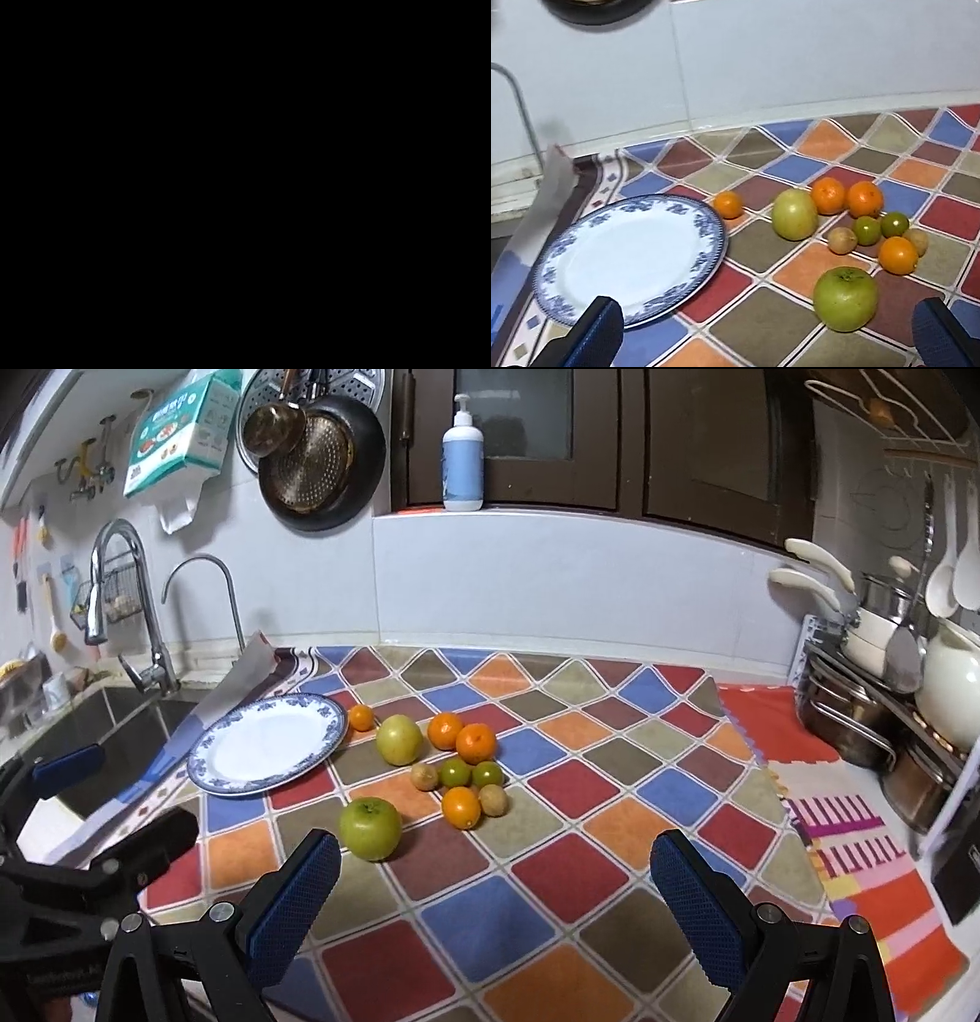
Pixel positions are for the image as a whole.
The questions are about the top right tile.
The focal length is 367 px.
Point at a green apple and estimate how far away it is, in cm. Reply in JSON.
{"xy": [844, 291], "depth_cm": 25.5}
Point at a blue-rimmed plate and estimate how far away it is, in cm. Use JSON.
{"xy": [630, 258], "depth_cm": 37.1}
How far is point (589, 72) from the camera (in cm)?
49.7
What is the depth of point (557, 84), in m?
0.496
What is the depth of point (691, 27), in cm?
49.0
